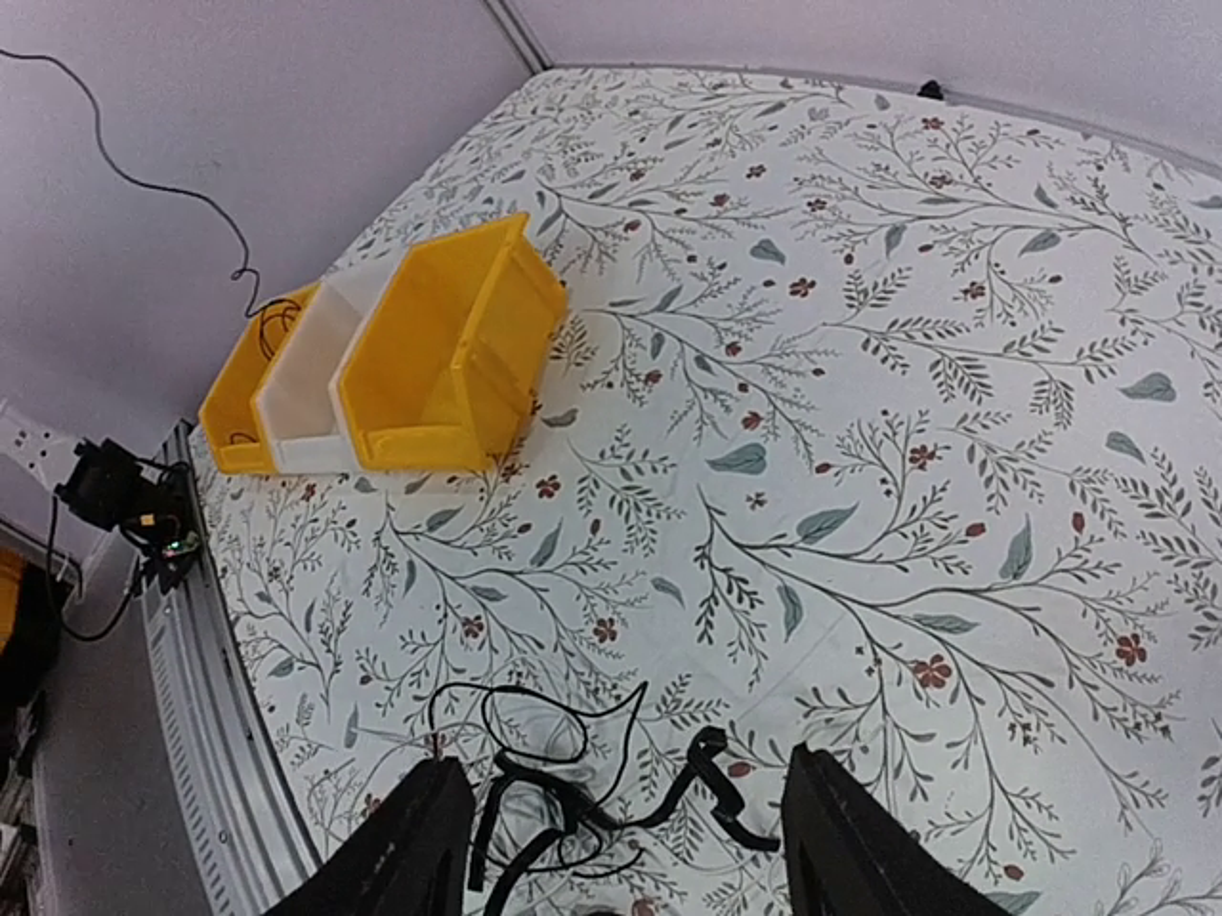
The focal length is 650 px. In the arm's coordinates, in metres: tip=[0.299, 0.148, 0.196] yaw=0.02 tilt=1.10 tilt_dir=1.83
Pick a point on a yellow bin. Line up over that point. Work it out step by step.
Yellow bin: pixel (409, 386)
Where the gripper would land: (817, 810)
Gap right in the image ≈ -0.247 m
Gap up in the image ≈ 0.307 m
Image right, in the arm's axes = (cos(yaw), sin(yaw)) = (cos(0.02), sin(0.02)) = (1.000, 0.020)
Image up, in the arm's axes = (-sin(yaw), cos(yaw)) = (-0.020, 1.000)
Move = gap right × image right + gap up × image up = -0.247 × (1.000, 0.020) + 0.307 × (-0.020, 1.000) = (-0.253, 0.302) m
Goal = tip + move = (0.299, 0.148) + (-0.253, 0.302) = (0.046, 0.450) m
Length of the move = √((-0.253)² + 0.302²) = 0.394 m
Lined up before the move (within 0.02 m)? 0.394 ≥ 0.02, so no
